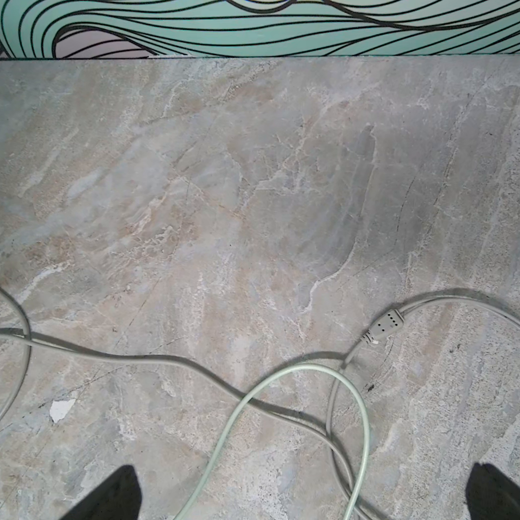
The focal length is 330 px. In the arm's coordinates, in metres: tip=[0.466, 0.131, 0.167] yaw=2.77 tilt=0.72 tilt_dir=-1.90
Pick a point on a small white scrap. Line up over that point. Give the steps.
Small white scrap: pixel (60, 407)
Where the gripper would land: (308, 423)
Error right in the image ≈ -0.194 m
Error up in the image ≈ 0.011 m
Image right, in the arm's axes = (cos(yaw), sin(yaw)) = (cos(2.77), sin(2.77)) = (-0.932, 0.363)
Image up, in the arm's axes = (-sin(yaw), cos(yaw)) = (-0.363, -0.932)
Move = error right × image right + error up × image up = -0.194 × (-0.932, 0.363) + 0.011 × (-0.363, -0.932) = (0.177, -0.081) m
New position = tip + move = (0.466, 0.131) + (0.177, -0.081) = (0.643, 0.050) m
Length of the move = √(0.177² + (-0.081)²) = 0.195 m
Lined up before moving (within 0.02 m)? 0.195 ≥ 0.02, so no
